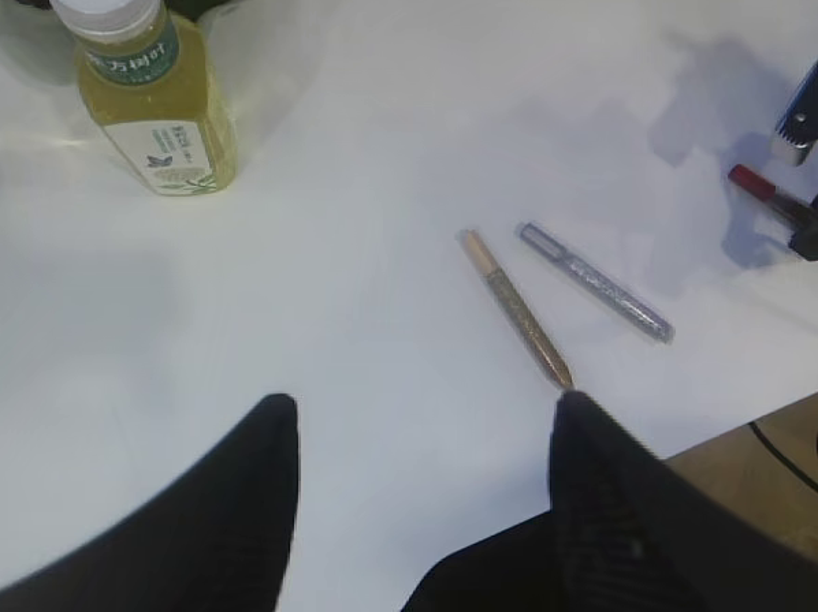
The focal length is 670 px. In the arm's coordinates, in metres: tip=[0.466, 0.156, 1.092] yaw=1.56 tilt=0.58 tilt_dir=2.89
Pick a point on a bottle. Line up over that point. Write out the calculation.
Bottle: at (147, 78)
Where the gripper would land: (340, 404)
Gap right in the image ~ -0.098 m
Gap up in the image ~ 0.146 m
Image right, in the arm's axes = (cos(yaw), sin(yaw)) = (cos(1.56), sin(1.56)) = (0.011, 1.000)
Image up, in the arm's axes = (-sin(yaw), cos(yaw)) = (-1.000, 0.011)
Move = gap right * image right + gap up * image up = -0.098 * (0.011, 1.000) + 0.146 * (-1.000, 0.011) = (-0.147, -0.096) m
Goal = tip + move = (0.466, 0.156) + (-0.147, -0.096) = (0.319, 0.060) m
Distance to move = sqrt((-0.147)**2 + (-0.096)**2) = 0.176 m
Already lined up (within 0.02 m)? 0.176 >= 0.02, so no
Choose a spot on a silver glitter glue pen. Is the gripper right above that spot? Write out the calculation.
Silver glitter glue pen: at (612, 294)
Where the gripper would land: (340, 404)
Gap right in the image ~ 0.186 m
Gap up in the image ~ 0.078 m
Image right, in the arm's axes = (cos(yaw), sin(yaw)) = (cos(1.56), sin(1.56)) = (0.011, 1.000)
Image up, in the arm's axes = (-sin(yaw), cos(yaw)) = (-1.000, 0.011)
Move = gap right * image right + gap up * image up = 0.186 * (0.011, 1.000) + 0.078 * (-1.000, 0.011) = (-0.076, 0.187) m
Goal = tip + move = (0.466, 0.156) + (-0.076, 0.187) = (0.390, 0.343) m
Distance to move = sqrt((-0.076)**2 + 0.187**2) = 0.202 m
Lined up (within 0.02 m)? 0.202 >= 0.02, so no
